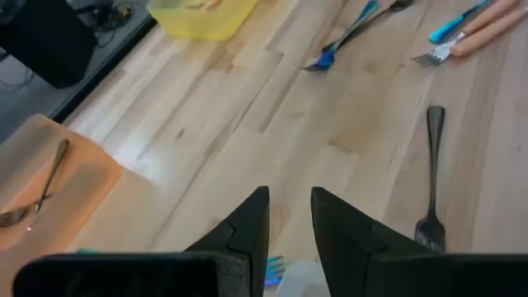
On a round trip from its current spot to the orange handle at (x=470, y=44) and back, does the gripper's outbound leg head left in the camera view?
no
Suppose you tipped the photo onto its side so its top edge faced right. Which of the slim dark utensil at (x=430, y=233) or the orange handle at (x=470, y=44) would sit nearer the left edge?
the slim dark utensil
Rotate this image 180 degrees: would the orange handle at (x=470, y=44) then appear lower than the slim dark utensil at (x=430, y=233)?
yes
